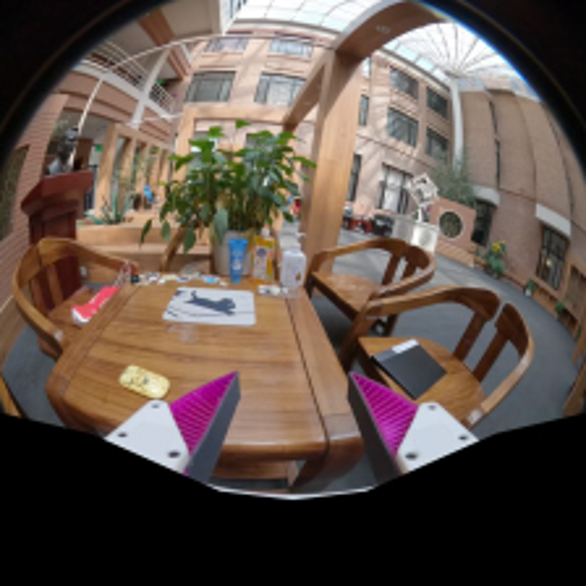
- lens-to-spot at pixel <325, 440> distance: 316 millimetres
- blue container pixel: <236, 257>
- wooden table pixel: <249, 380>
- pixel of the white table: Not in frame
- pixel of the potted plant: <236, 179>
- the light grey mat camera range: 624 millimetres
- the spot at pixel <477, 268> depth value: 5906 millimetres
